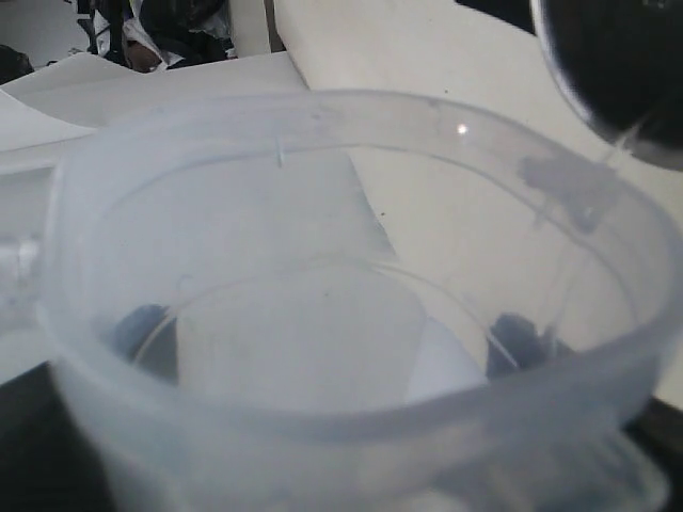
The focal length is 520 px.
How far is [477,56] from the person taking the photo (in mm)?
295

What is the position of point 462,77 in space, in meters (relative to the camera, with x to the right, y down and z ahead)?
(0.074, -0.093, 0.316)

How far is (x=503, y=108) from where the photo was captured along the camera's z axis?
0.284 meters

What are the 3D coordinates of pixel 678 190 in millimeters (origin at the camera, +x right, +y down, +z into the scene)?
(123, -15, 192)

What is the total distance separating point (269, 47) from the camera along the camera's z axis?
3.047 ft

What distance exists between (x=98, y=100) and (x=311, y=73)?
280mm

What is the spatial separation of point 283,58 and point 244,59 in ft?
0.187

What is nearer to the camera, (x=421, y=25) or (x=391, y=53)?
(x=421, y=25)

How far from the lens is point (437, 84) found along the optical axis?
35.2cm

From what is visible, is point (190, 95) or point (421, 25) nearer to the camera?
point (421, 25)

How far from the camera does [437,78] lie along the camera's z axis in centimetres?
34.9

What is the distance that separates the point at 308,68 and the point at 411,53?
13.61 inches

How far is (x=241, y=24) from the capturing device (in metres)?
1.201

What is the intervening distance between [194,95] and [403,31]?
0.406m

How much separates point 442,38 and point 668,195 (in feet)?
0.586

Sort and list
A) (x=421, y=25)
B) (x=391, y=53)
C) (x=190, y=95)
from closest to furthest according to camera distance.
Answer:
(x=421, y=25)
(x=391, y=53)
(x=190, y=95)

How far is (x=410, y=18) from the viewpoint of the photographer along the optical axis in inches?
14.32

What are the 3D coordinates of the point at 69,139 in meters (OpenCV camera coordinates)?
(-0.335, -0.116, 0.660)

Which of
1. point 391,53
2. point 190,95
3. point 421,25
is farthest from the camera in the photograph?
point 190,95

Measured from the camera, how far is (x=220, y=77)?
0.745m

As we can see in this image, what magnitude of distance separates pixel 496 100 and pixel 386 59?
16.0cm

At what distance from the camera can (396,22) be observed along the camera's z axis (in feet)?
1.278
